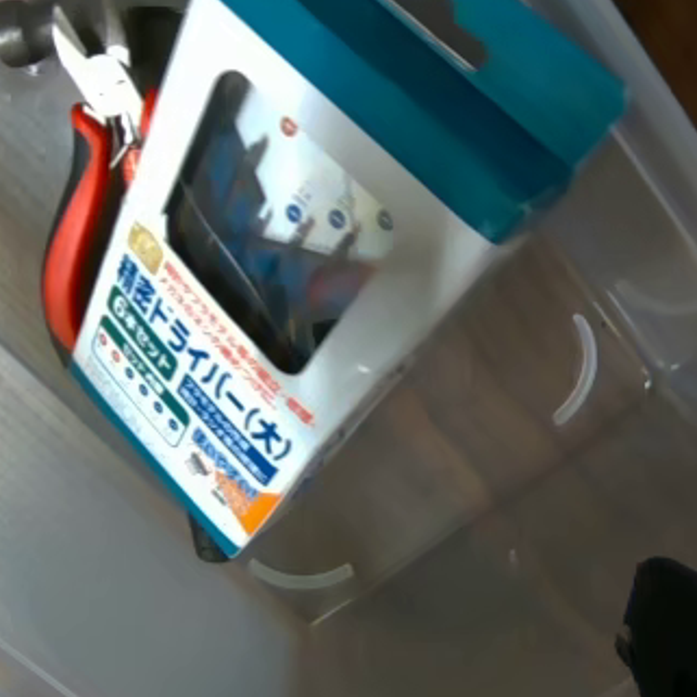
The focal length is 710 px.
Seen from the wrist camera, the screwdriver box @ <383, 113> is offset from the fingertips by 18 mm right.
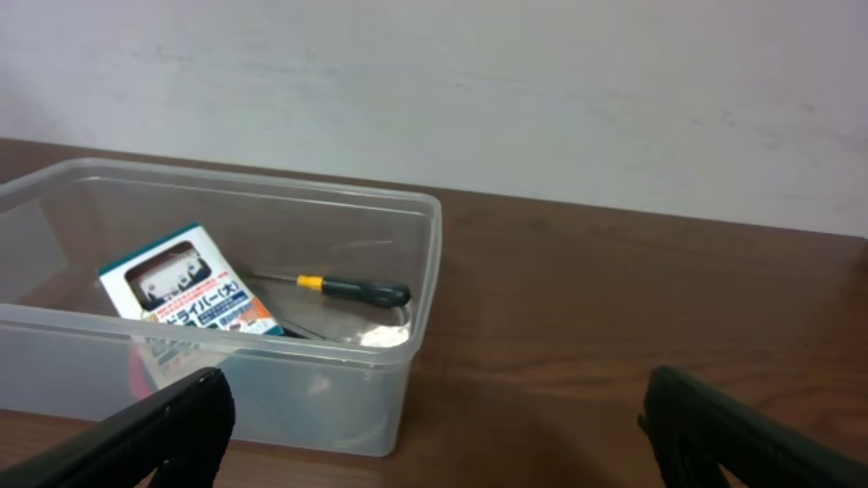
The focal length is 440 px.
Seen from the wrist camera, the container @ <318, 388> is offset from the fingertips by 57 mm left.
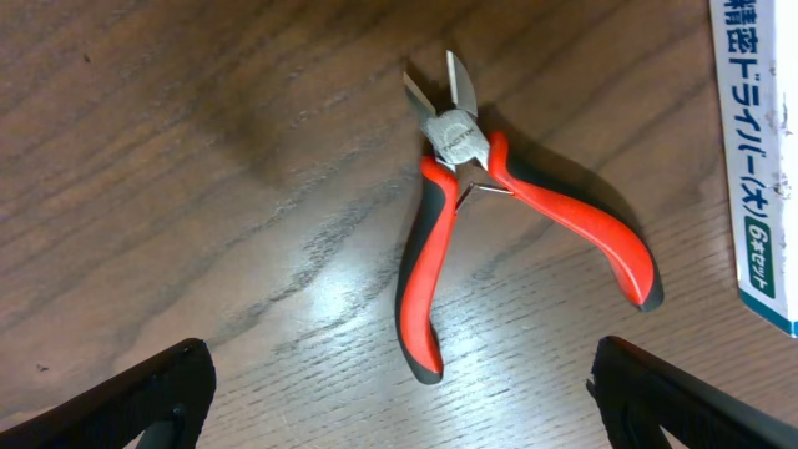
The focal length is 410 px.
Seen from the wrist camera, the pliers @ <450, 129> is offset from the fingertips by 15 mm right.
